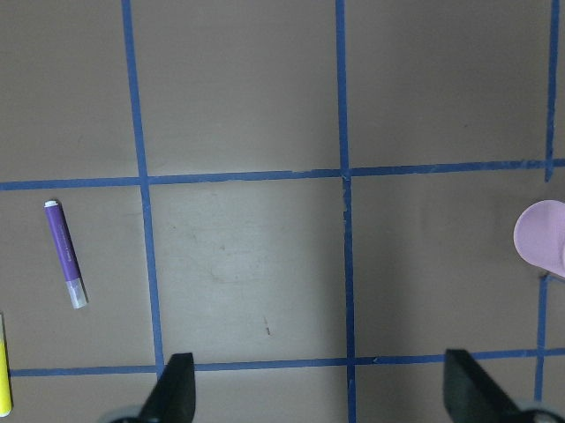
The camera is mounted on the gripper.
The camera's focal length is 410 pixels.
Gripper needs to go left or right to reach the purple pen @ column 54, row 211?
left
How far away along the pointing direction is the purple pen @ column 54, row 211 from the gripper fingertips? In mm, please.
327 millimeters
